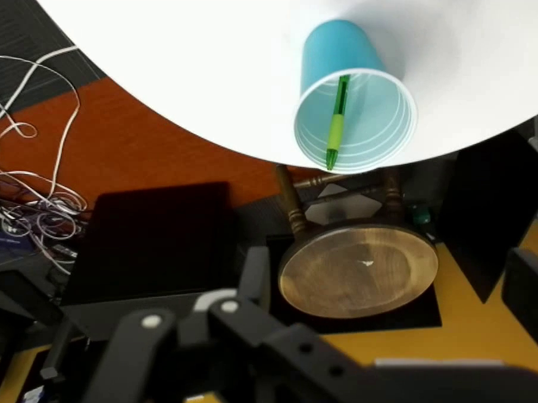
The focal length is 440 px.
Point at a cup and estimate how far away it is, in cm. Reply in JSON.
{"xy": [335, 48], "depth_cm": 33.2}
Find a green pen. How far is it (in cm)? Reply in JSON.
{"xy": [337, 121], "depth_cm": 36.0}
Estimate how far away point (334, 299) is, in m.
1.01
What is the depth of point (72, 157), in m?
1.41
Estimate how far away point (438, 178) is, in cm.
156.5
